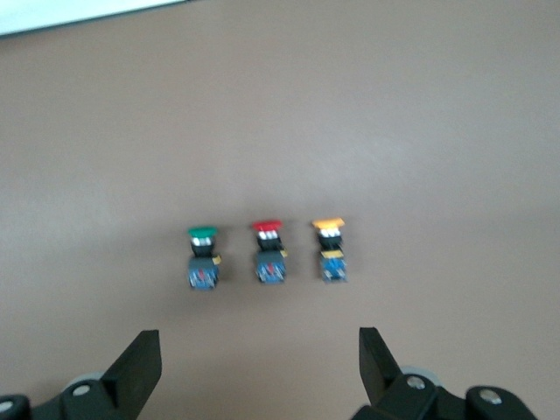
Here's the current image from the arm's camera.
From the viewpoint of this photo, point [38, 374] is 18.8 inches away.
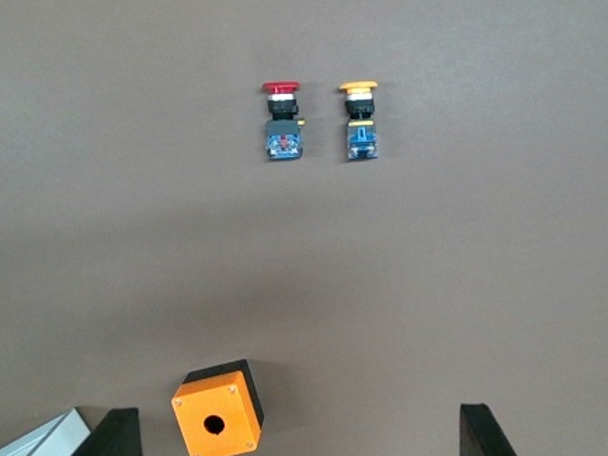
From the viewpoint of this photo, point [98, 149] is 23.4 inches away.
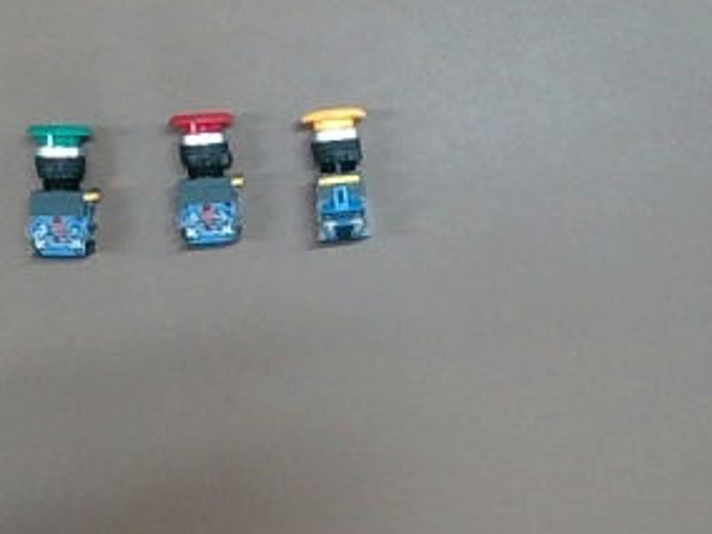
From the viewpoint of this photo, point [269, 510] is 24.3 inches away.
